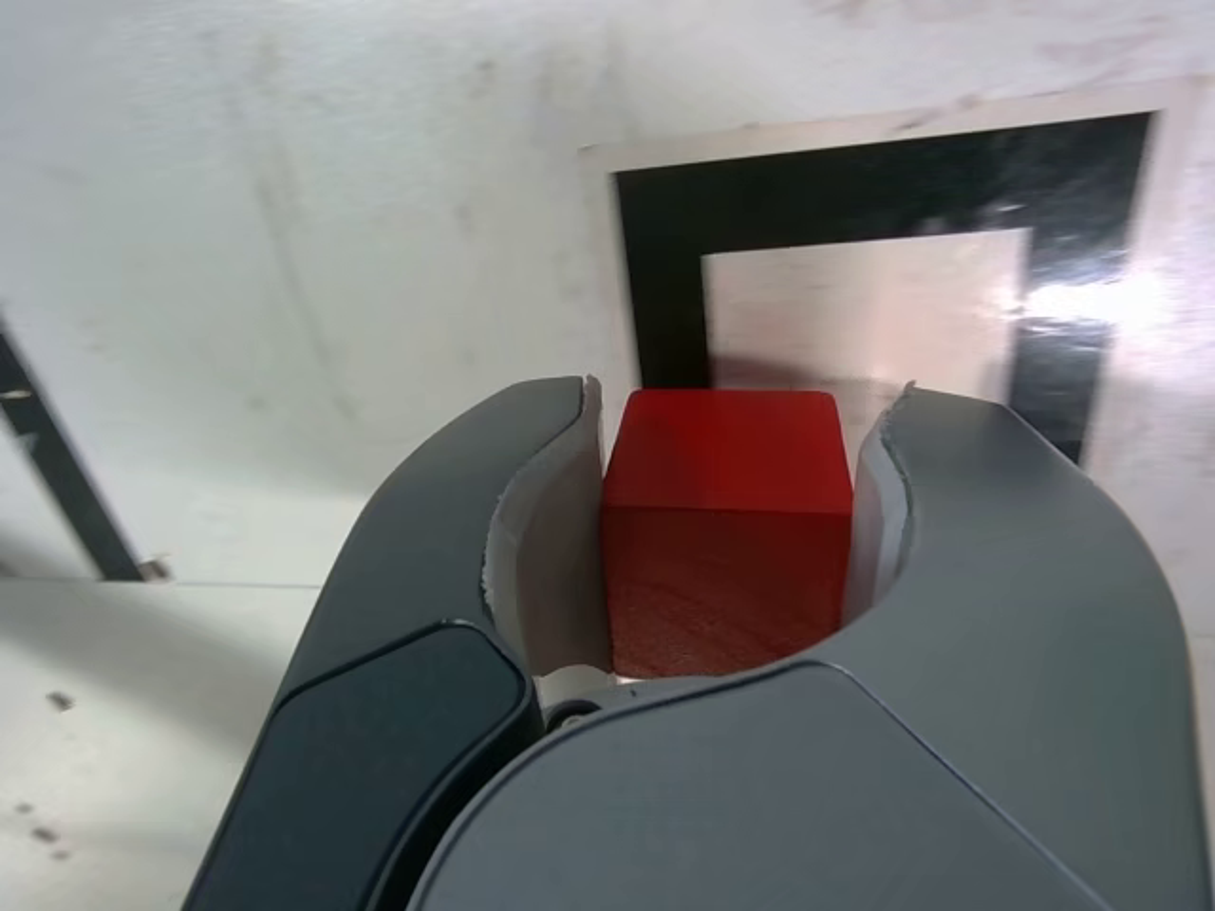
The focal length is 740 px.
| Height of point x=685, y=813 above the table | 0.123 m |
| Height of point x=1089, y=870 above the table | 0.124 m |
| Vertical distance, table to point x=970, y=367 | 0.000 m |
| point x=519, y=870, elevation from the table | 0.129 m |
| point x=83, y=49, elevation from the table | 0.000 m |
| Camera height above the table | 0.156 m |
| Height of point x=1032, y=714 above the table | 0.112 m |
